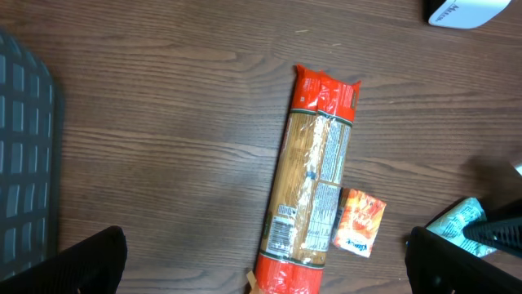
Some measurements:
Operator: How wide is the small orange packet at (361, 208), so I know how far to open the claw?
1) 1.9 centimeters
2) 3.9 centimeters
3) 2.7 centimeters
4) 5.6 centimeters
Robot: 4
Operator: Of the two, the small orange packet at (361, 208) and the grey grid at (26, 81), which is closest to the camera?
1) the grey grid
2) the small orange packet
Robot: 1
